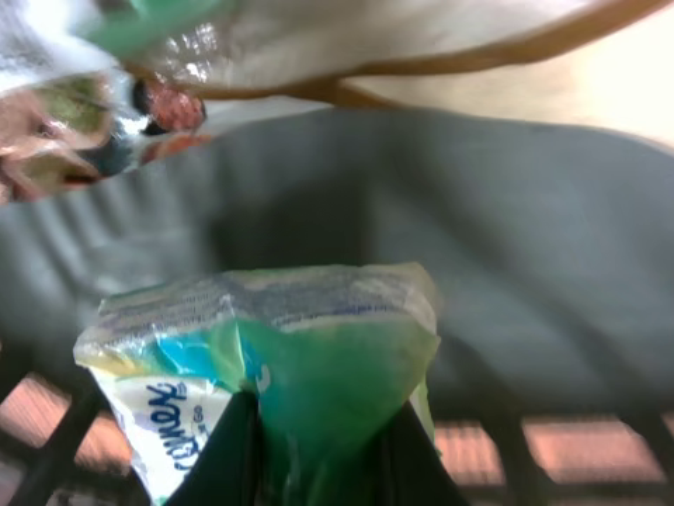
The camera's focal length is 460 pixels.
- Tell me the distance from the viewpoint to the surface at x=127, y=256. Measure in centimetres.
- 13 cm.
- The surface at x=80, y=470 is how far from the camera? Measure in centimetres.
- 12 cm.
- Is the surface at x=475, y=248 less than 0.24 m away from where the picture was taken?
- Yes.
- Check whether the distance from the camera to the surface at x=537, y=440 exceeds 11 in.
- No.
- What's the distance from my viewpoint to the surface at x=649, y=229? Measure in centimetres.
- 12 cm.
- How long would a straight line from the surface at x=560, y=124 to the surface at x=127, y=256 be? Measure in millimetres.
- 115 mm.
